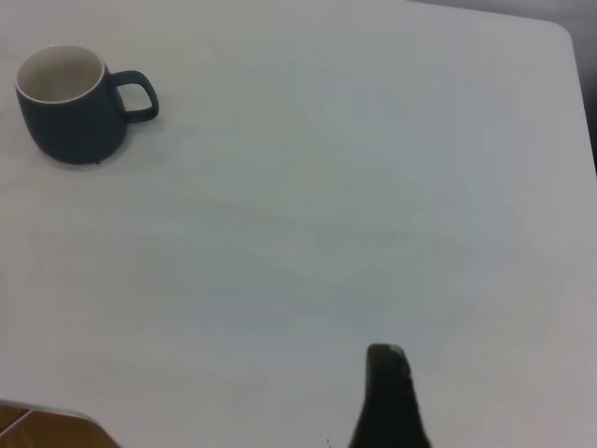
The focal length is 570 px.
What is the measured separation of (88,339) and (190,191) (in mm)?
166

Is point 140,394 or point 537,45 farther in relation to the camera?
point 537,45

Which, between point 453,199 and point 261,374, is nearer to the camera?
point 261,374

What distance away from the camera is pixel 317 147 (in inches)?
23.15

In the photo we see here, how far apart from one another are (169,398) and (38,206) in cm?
22.7

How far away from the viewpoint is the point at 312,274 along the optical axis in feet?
1.677

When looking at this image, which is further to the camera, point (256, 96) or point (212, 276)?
point (256, 96)

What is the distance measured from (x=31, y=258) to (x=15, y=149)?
13.0cm

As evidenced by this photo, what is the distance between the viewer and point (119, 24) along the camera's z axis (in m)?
0.670

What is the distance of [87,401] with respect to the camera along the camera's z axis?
0.447 meters

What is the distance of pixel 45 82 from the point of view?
545 millimetres

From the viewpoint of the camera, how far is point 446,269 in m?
0.519

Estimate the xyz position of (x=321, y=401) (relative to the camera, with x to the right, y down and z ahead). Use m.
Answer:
(0.022, 0.138, 0.454)

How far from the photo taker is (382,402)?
0.099 metres

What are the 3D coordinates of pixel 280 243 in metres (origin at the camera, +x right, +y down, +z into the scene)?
(-0.012, 0.013, 0.527)

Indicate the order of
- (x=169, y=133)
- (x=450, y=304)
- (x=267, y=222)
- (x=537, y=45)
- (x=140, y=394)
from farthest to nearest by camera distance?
1. (x=537, y=45)
2. (x=169, y=133)
3. (x=267, y=222)
4. (x=450, y=304)
5. (x=140, y=394)

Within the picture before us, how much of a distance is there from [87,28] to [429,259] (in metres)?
0.470

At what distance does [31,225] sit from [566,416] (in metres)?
0.489

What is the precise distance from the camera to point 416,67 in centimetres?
65.3

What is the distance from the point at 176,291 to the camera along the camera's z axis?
0.498 metres

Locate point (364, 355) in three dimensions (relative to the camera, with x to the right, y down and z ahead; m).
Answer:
(0.059, 0.106, 0.475)

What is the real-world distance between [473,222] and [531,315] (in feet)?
0.331

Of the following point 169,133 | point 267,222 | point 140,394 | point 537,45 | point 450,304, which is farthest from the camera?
point 537,45
